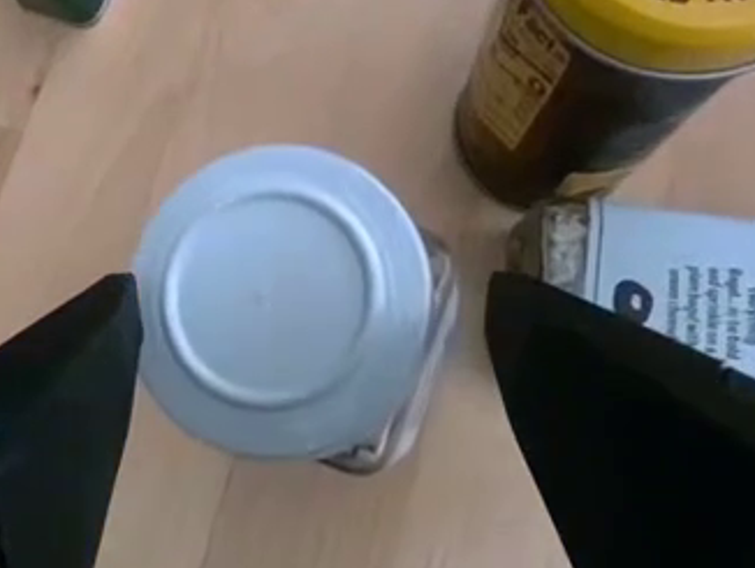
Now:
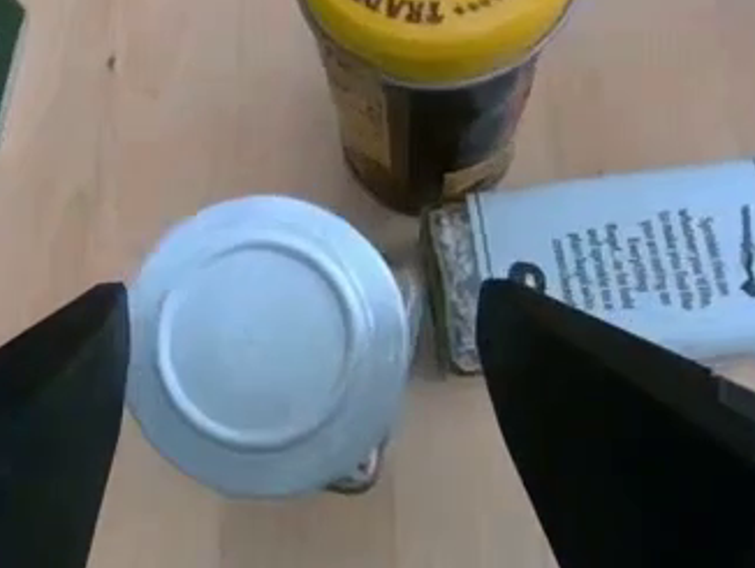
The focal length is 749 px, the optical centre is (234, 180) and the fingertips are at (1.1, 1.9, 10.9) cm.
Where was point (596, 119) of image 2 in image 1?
[729, 164]
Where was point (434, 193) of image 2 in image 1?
[544, 189]
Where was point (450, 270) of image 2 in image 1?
[551, 268]
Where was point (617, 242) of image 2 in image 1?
[737, 288]
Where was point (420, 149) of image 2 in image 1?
[558, 139]
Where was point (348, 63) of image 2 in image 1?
[542, 25]
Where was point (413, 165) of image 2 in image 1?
[543, 154]
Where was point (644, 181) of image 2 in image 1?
out of view
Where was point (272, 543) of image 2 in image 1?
[272, 503]
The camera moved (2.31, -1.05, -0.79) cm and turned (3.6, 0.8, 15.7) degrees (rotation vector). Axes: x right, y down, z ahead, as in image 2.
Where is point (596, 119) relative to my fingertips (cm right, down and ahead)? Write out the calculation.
Match in image 1: (729, 164)
Lens distortion: small
Corrected for the turn = (729, 164) rotated by (-3.6, -0.8, -15.7) degrees = (696, 80)
Parallax in x = 696 − 596 = 100 px
Pixels from centre = 696 − 234 = 462 px
Depth = (focal length × move right − pixels from centre × move ahead) ÷ parallax = (749 × 2.31 − 462 × (-0.79)) ÷ 100 = (1730.19 − (-364.98)) ÷ 100 = 2095.17 ÷ 100 = 21.0 cm
Right of the camera = (x − centre x) × depth ÷ focal length = (596 − 234) × 21.0 ÷ 749 = 10.1 cm
Down from the camera = (y − centre y) × depth ÷ focal length = (119 − 180) × 21.0 ÷ 749 = -1.7 cm
Offset = (right, down, depth) − fingertips = (10.1, -1.7, 21.0) − (1.1, 1.9, 10.9) = (9.0, -3.6, 10.1) cm
Between the fingers? no
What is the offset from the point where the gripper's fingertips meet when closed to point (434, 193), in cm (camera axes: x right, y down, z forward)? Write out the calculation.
Match in image 1: (544, 189)
Lens distortion: small
Corrected for the turn = (544, 189) rotated by (-3.6, -0.8, -15.7) degrees = (529, 153)
Parallax in x = 529 − 434 = 95 px
Pixels from centre = 529 − 234 = 295 px
Depth = (focal length × move right − pixels from centre × move ahead) ÷ parallax = (749 × 2.31 − 295 × (-0.79)) ÷ 95 = (1730.19 − (-233.05)) ÷ 95 = 1963.24 ÷ 95 = 20.7 cm
Right of the camera = (x − centre x) × depth ÷ focal length = (434 − 234) × 20.7 ÷ 749 = 5.5 cm
Down from the camera = (y − centre y) × depth ÷ focal length = (193 − 180) × 20.7 ÷ 749 = 0.4 cm
Offset = (right, down, depth) − fingertips = (5.5, 0.4, 20.7) − (1.1, 1.9, 10.9) = (4.4, -1.5, 9.8) cm
Between the fingers? no
